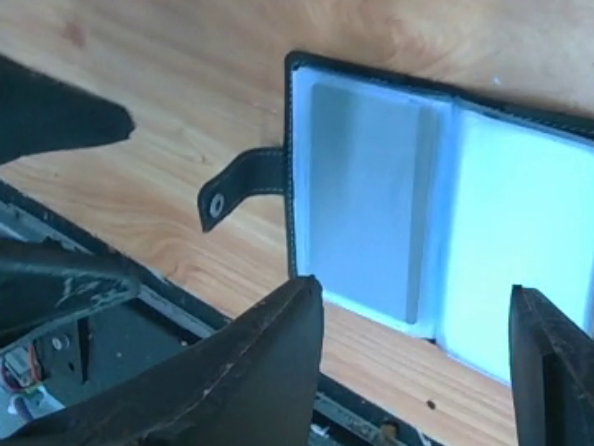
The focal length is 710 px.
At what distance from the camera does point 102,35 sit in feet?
1.195

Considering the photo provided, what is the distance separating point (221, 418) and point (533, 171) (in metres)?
0.154

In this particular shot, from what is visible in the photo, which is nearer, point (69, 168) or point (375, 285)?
point (375, 285)

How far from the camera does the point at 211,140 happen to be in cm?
33.6

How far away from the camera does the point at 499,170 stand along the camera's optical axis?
221 mm

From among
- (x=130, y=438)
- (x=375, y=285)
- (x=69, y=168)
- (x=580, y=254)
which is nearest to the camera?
(x=130, y=438)

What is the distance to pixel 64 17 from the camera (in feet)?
1.248

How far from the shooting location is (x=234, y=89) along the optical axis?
0.314m

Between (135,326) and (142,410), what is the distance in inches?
14.18

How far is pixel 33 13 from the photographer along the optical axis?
39.9cm

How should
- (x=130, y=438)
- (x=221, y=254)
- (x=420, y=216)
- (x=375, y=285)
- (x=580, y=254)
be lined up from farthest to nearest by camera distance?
1. (x=221, y=254)
2. (x=375, y=285)
3. (x=420, y=216)
4. (x=580, y=254)
5. (x=130, y=438)

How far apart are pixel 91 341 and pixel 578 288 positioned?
347mm

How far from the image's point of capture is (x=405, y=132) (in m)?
0.246

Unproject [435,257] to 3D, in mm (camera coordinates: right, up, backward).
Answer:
(51, -13, -255)

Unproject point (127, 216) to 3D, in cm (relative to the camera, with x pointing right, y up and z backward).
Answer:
(-8.8, 0.4, -40.3)

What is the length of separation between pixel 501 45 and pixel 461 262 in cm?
7.6

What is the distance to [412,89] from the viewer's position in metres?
0.243

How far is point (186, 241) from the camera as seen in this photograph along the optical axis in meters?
0.375

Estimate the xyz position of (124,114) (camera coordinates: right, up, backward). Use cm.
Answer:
(-6.5, 4.2, -29.2)

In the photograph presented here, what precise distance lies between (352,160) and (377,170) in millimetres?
12

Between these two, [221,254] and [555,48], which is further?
[221,254]

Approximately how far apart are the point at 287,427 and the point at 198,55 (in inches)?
9.16
